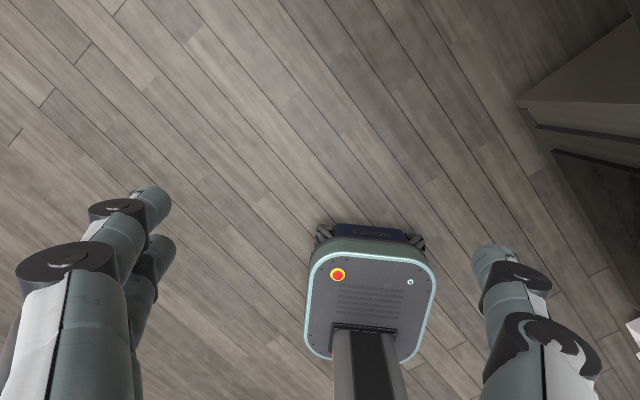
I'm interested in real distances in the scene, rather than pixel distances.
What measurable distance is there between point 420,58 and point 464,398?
62.89 inches

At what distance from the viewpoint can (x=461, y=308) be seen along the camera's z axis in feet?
4.151

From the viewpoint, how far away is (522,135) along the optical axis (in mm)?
1006

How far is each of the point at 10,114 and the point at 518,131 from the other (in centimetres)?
180.9

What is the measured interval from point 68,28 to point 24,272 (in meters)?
1.295

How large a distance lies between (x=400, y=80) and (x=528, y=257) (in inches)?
34.59

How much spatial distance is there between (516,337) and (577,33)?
1243mm

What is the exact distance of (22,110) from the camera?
103.7 centimetres

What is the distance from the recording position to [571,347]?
68mm

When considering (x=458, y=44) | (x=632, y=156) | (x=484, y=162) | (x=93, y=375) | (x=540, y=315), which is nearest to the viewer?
(x=93, y=375)

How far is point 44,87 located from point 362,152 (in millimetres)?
1137

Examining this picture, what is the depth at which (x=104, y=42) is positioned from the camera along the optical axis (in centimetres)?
95.1

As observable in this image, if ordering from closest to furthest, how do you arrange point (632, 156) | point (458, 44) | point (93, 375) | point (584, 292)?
point (93, 375), point (632, 156), point (458, 44), point (584, 292)

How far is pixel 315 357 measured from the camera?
1393 mm

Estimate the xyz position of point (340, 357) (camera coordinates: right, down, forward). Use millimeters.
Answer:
(63, 483, 886)

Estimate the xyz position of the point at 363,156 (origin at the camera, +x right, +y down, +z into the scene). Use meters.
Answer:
(0.158, -0.158, 1.051)

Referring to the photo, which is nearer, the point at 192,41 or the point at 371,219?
the point at 192,41

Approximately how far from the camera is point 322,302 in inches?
38.34

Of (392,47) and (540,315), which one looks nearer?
(540,315)

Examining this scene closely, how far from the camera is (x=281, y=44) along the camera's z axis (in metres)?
0.935

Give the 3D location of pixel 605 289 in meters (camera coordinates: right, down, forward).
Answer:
(1.193, 0.374, 1.207)

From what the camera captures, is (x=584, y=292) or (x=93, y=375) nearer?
(x=93, y=375)

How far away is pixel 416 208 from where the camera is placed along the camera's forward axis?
1113mm
